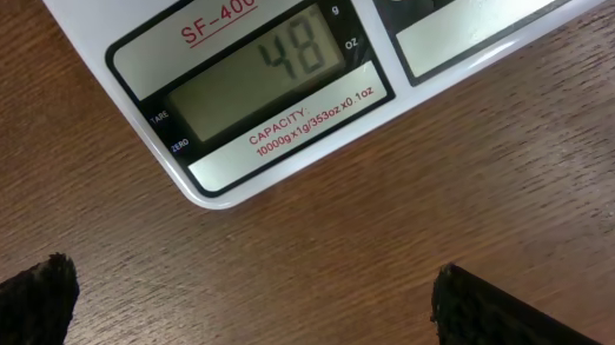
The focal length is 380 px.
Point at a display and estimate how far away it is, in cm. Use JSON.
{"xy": [291, 57], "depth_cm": 11.1}
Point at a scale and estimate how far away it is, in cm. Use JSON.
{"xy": [263, 41], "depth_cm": 10.9}
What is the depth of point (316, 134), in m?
0.12
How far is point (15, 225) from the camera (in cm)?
14.5
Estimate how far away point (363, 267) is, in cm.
14.8
